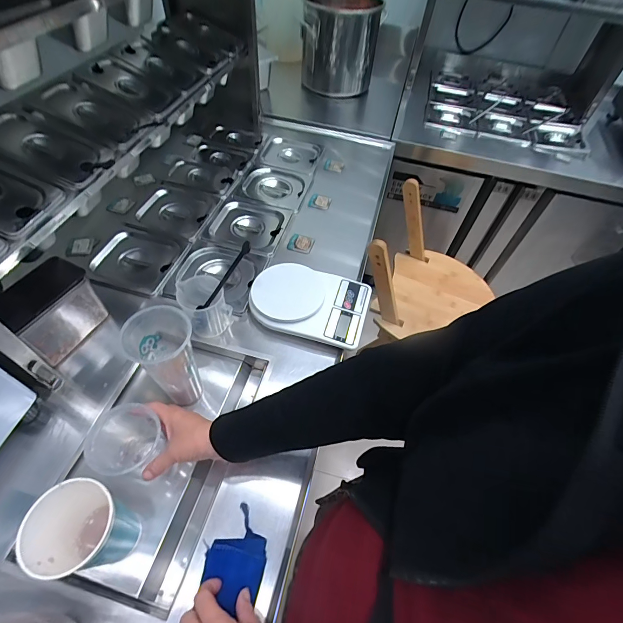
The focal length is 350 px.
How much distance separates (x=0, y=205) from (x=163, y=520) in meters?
0.519

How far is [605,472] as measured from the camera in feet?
0.415

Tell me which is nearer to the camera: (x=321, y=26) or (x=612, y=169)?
(x=321, y=26)

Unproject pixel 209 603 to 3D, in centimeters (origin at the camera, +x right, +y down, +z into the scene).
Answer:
(-10.7, 30.6, 36.6)

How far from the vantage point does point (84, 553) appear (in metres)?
0.412

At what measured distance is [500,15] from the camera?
1691 mm

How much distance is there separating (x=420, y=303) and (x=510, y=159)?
0.556 m

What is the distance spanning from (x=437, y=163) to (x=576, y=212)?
18.82 inches

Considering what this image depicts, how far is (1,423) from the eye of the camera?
45.4 centimetres

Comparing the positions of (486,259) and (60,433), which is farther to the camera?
(486,259)

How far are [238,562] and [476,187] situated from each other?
117.0 centimetres

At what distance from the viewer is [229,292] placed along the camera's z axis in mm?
675

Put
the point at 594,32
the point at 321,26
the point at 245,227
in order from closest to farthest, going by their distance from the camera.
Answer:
the point at 245,227, the point at 321,26, the point at 594,32

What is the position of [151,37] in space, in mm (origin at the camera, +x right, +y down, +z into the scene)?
(-337, -577, 735)

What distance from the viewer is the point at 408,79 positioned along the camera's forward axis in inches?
49.84

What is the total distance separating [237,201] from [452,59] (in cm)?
112.2

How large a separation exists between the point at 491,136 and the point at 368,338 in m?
0.836

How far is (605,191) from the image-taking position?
1.052 meters

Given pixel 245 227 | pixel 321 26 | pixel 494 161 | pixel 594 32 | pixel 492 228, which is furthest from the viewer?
pixel 594 32

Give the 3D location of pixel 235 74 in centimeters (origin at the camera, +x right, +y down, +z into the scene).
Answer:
(-19.6, -61.0, 90.1)

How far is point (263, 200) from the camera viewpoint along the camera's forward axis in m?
0.846

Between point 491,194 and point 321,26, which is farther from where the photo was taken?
point 491,194

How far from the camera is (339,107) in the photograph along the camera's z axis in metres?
1.142
